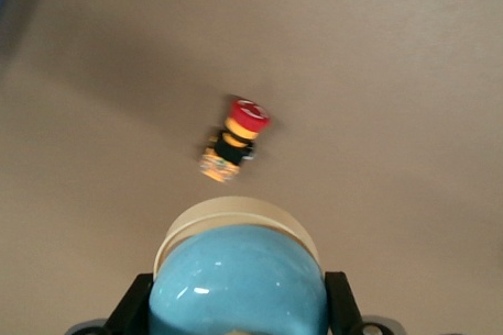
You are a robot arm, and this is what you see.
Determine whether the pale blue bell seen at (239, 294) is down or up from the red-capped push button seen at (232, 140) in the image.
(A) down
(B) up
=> (A) down
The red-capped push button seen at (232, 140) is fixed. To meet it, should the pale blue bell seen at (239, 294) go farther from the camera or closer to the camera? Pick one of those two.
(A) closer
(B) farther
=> (B) farther
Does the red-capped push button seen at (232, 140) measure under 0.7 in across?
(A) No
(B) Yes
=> (A) No
